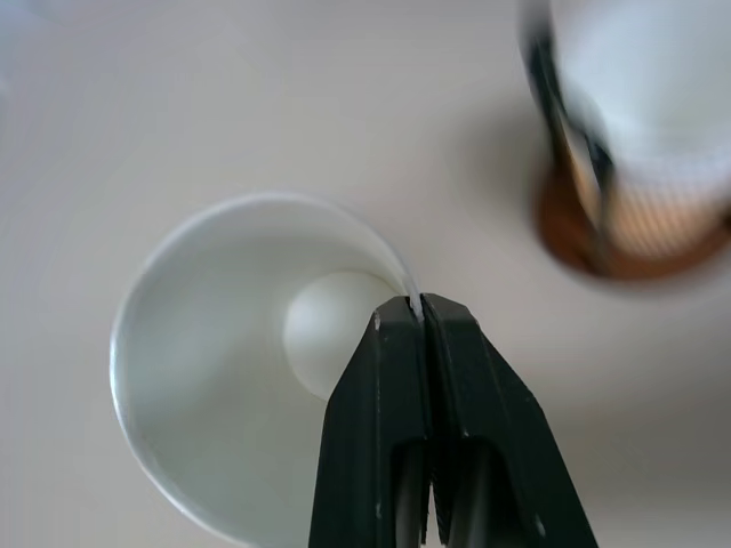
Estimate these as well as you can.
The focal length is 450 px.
Question: Given point column 458, row 400 and point column 592, row 282, return the one farther from the camera.
Answer: point column 592, row 282

Question: camera to point column 521, row 392 longer than camera to point column 287, row 359?
Answer: no

Question: closer one? point column 409, row 321 / point column 271, row 296
Answer: point column 409, row 321

Question: camera to point column 644, row 244 distance pls
Give it in millimetres.
Answer: 196 mm

Question: How far is point column 644, row 244 located from point column 287, row 359, in millimetres?
Answer: 161 mm

Question: Estimate the real-world distance between point column 521, row 392 and point column 592, row 282. Give it in millimetres.
Answer: 190 mm

Question: How far is point column 409, row 321 away from point column 271, row 296, in millimetres?
Answer: 78 mm

